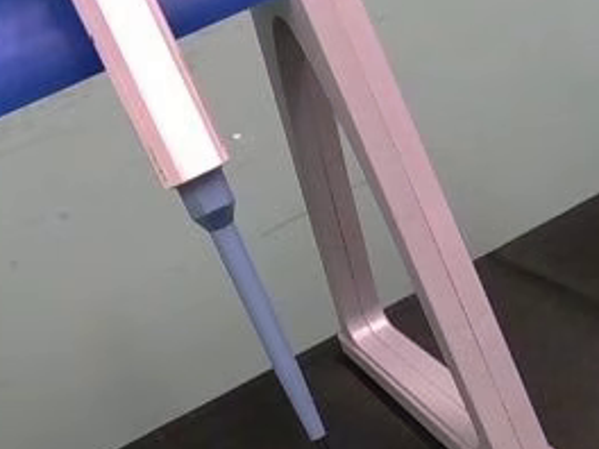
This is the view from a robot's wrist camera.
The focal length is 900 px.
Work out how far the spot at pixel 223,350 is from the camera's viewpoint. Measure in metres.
0.749 m
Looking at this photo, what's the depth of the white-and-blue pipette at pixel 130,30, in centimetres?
26.3 cm
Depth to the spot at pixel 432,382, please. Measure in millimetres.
386 mm
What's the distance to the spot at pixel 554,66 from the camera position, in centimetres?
81.0 cm
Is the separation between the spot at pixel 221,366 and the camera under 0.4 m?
Nope
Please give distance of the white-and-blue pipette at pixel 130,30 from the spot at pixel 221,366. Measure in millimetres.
521 mm
